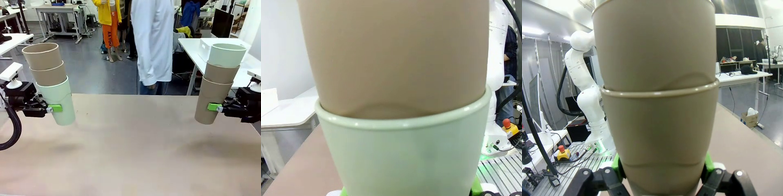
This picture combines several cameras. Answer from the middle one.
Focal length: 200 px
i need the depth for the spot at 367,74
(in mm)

The camera sees the spot at 367,74 at a depth of 61 millimeters.

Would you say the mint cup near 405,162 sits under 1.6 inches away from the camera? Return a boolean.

False

